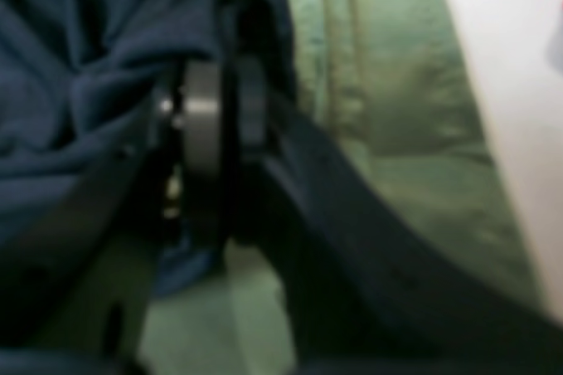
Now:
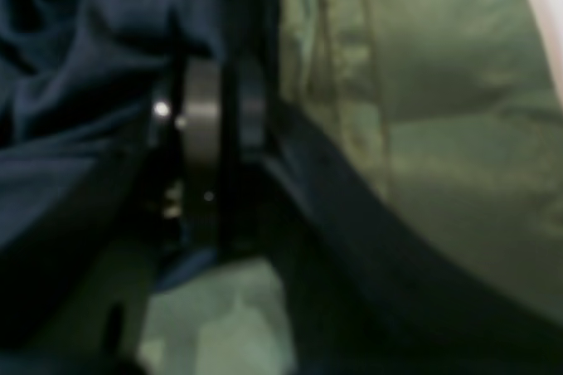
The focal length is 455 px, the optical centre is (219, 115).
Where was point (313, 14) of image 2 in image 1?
[324, 74]
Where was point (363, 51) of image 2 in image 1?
[358, 103]
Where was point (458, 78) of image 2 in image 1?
[422, 131]
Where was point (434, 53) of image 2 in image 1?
[407, 111]
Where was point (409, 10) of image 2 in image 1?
[390, 79]
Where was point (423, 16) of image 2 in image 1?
[400, 84]
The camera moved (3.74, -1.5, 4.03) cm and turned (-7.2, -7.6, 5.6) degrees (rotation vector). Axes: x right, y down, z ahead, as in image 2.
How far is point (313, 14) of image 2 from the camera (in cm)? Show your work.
Same point in image 1: (324, 74)
Lens distortion: small
Without the rotation = (324, 74) rotated by (7.2, 7.6, -5.6) degrees = (385, -1)
Shift in x = 385 - 313 = 72 px
Pixels from centre = 385 - 219 = 166 px
Depth = (focal length × move right - pixels from centre × move ahead) / shift = (455 × 3.74 - 166 × 4.03) / 72 = (1701.7 - 668.98) / 72 = 1032.72 / 72 = 14.3 cm
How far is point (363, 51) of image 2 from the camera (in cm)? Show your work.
Same point in image 1: (358, 103)
Lens distortion: small
Without the rotation = (358, 103) rotated by (7.2, 7.6, -5.6) degrees = (425, 26)
Shift in x = 425 - 363 = 62 px
Pixels from centre = 425 - 219 = 206 px
Depth = (focal length × move right - pixels from centre × move ahead) / shift = (455 × 3.74 - 206 × 4.03) / 62 = (1701.7 - 830.18) / 62 = 871.52 / 62 = 14.1 cm
